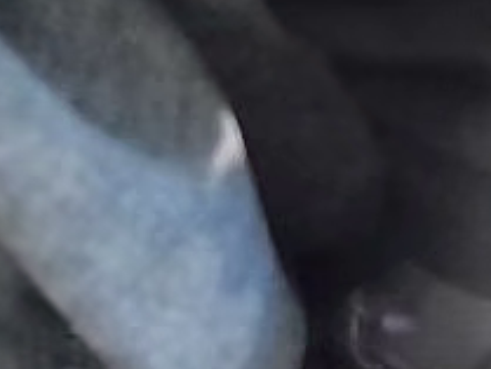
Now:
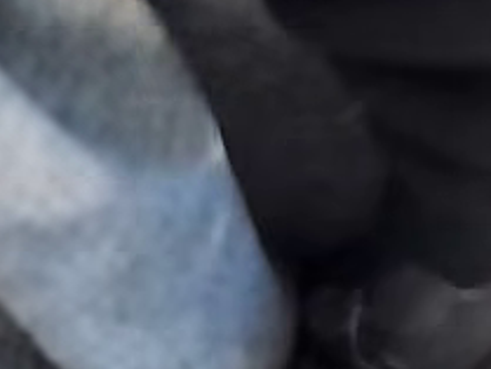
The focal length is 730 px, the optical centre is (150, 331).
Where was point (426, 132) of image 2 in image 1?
on the gripper
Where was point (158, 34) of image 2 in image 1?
moved
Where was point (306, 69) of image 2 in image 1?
on the gripper
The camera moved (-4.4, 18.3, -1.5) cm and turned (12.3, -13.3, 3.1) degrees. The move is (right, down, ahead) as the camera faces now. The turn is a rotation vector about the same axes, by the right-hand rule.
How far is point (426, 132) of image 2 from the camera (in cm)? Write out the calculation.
Match in image 1: it moves with the camera, so can't triangulate
Depth by eye ≈ 6.9 cm
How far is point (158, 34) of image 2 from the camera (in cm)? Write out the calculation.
Match in image 1: it moved, so can't triangulate
Depth by eye ≈ 6.9 cm
